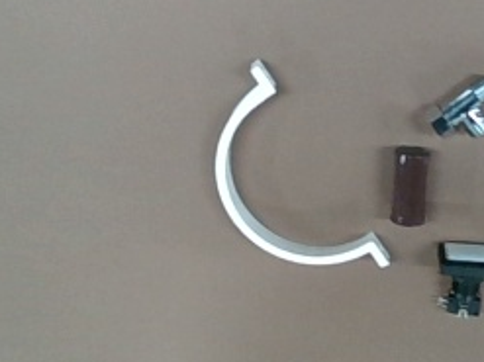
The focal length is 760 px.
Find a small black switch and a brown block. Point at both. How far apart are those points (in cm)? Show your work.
Small black switch: at (467, 269), depth: about 61.9 cm
Brown block: at (408, 186), depth: about 61.4 cm
Gap in the image plane: about 8.3 cm
Depth gap = 61.9 - 61.4 = 0.5 cm
Total distance = sqrt(gap in the image plane^2 + depth gap^2) = sqrt(8.3^2 + 0.5^2) = 8.3 cm
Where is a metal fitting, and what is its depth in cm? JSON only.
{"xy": [467, 106], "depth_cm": 59.9}
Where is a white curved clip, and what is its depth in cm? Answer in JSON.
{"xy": [240, 212], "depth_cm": 63.5}
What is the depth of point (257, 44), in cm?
61.9
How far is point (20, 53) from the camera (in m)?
0.636
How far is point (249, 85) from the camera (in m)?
0.627
